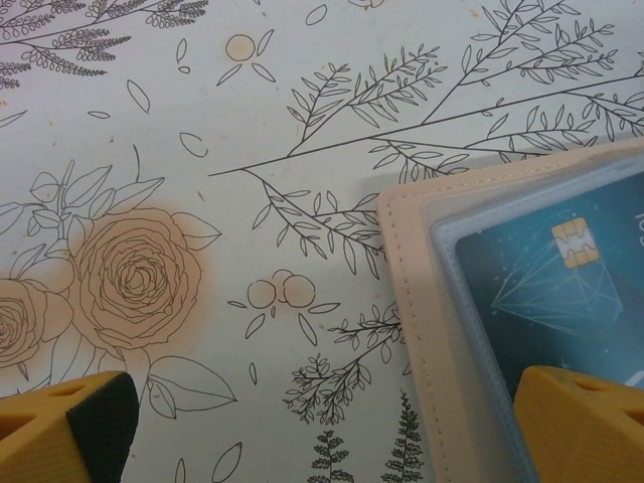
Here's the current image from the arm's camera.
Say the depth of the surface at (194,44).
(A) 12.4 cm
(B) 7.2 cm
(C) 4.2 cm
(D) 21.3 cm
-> (A) 12.4 cm
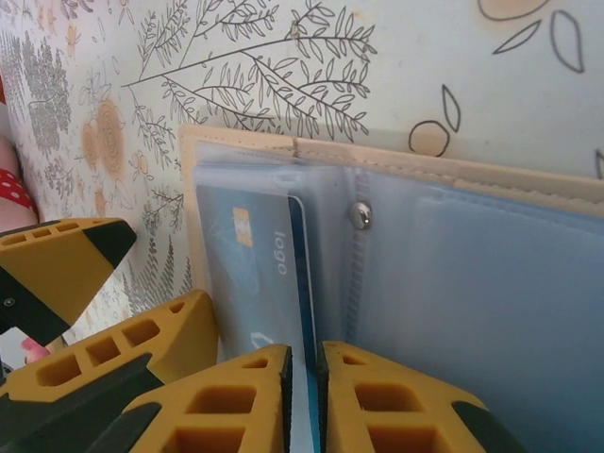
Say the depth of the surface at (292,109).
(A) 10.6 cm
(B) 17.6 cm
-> (A) 10.6 cm
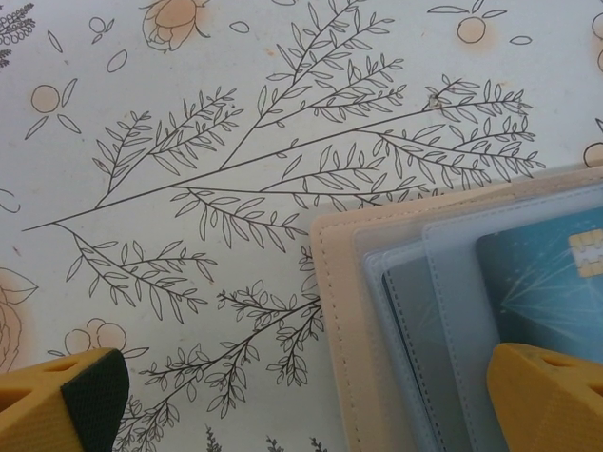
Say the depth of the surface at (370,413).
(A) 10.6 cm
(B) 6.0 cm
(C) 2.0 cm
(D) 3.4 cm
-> (A) 10.6 cm
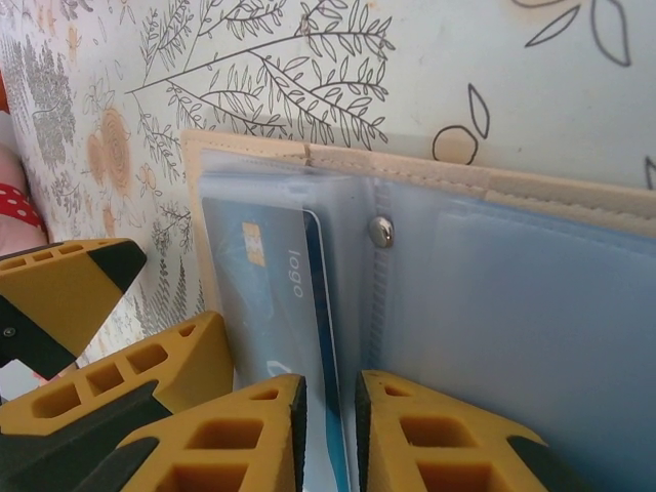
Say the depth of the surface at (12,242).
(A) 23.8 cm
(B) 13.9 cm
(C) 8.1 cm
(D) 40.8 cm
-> (D) 40.8 cm
